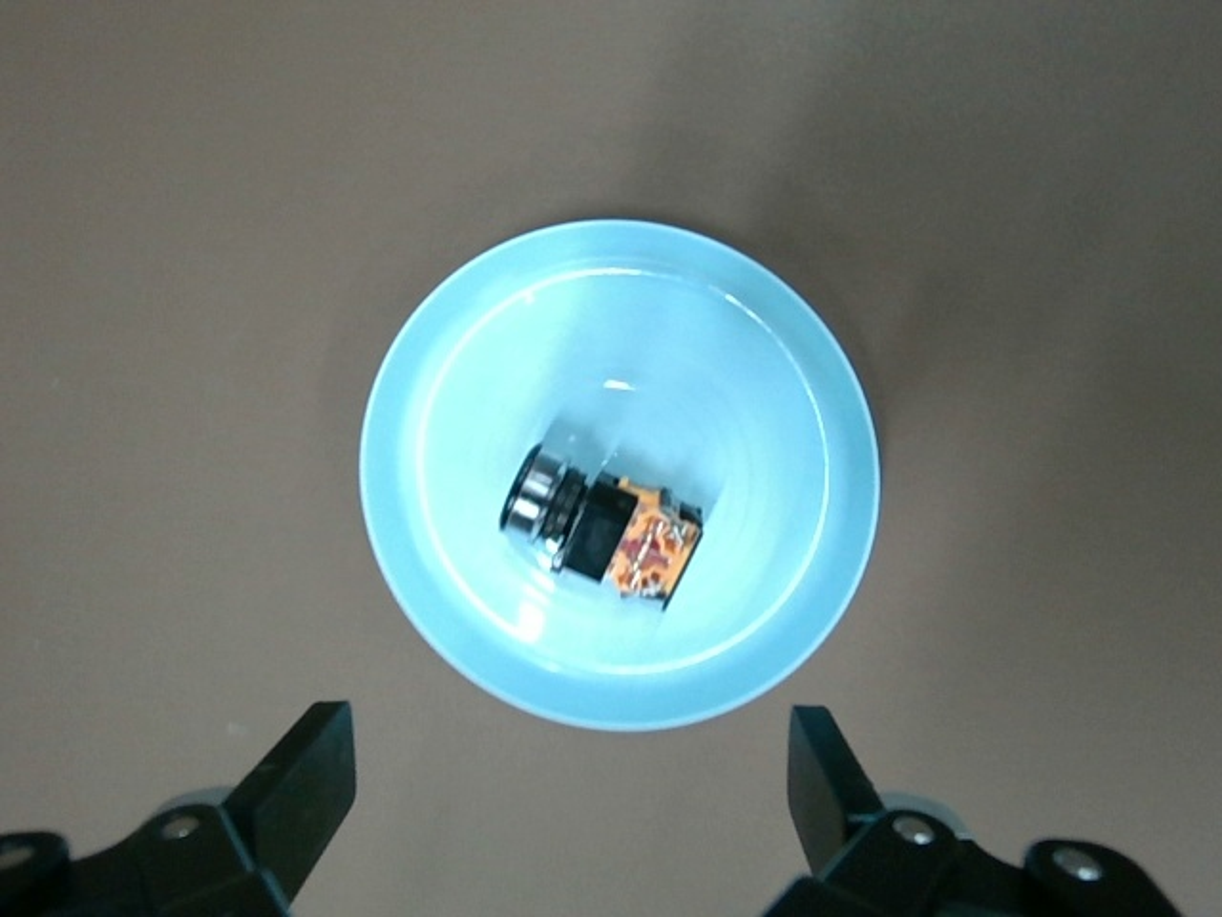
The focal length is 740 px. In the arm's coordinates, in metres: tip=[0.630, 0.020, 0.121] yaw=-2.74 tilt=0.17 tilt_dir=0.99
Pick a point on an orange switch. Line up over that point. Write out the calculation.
Orange switch: pixel (602, 526)
Spot straight below the gripper: (626, 596)
Gap right in the image ≈ -0.007 m
Gap up in the image ≈ 0.026 m
Image right, in the arm's axes = (cos(yaw), sin(yaw)) = (cos(-2.74), sin(-2.74)) = (-0.920, -0.391)
Image up, in the arm's axes = (-sin(yaw), cos(yaw)) = (0.391, -0.920)
Move = gap right × image right + gap up × image up = -0.007 × (-0.920, -0.391) + 0.026 × (0.391, -0.920) = (0.017, -0.021) m
Goal = tip + move = (0.630, 0.020) + (0.017, -0.021) = (0.647, -0.001) m
Length of the move = √(0.017² + (-0.021)²) = 0.027 m
Lined up to begin with (within 0.02 m)? 0.027 ≥ 0.02, so no
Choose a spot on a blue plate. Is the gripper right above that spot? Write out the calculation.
Blue plate: pixel (396, 446)
Spot straight below the gripper: (626, 596)
Gap right in the image ≈ -0.087 m
Gap up in the image ≈ 0.050 m
Image right, in the arm's axes = (cos(yaw), sin(yaw)) = (cos(-2.74), sin(-2.74)) = (-0.920, -0.391)
Image up, in the arm's axes = (-sin(yaw), cos(yaw)) = (0.391, -0.920)
Move = gap right × image right + gap up × image up = -0.087 × (-0.920, -0.391) + 0.050 × (0.391, -0.920) = (0.100, -0.012) m
Goal = tip + move = (0.630, 0.020) + (0.100, -0.012) = (0.730, 0.008) m
Length of the move = √(0.100² + (-0.012)²) = 0.101 m
Lined up (within 0.02 m)? 0.101 ≥ 0.02, so no
